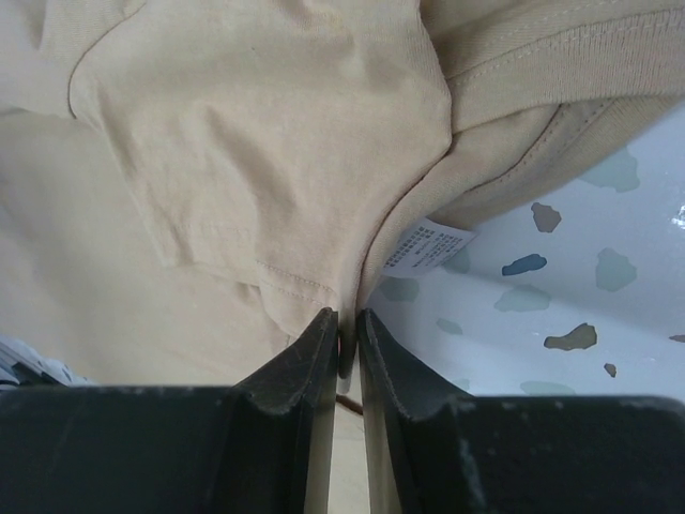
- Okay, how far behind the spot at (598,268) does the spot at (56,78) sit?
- 6.0cm
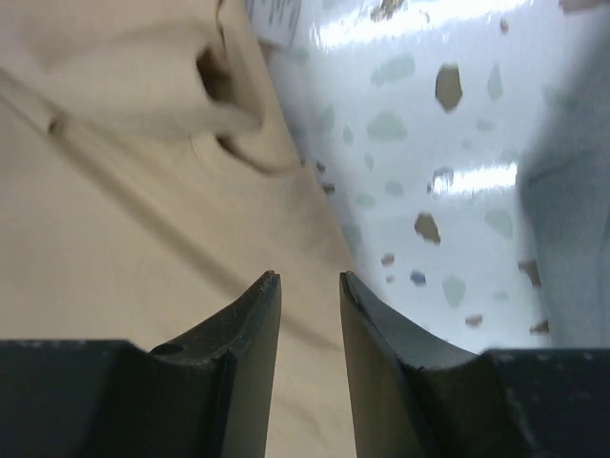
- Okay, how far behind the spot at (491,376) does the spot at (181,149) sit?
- 16.8cm
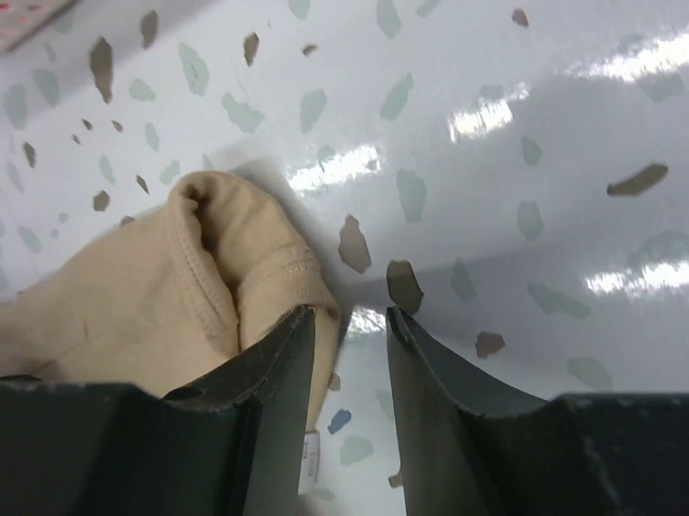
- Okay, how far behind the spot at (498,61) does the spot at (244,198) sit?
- 3.4cm
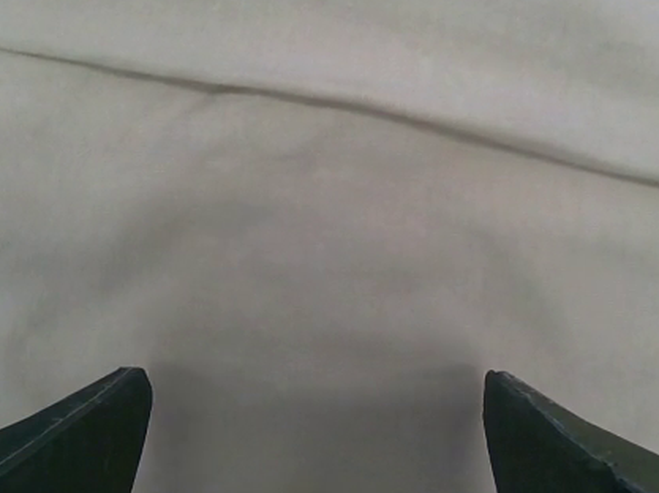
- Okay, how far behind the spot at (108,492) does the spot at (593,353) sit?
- 3.5cm
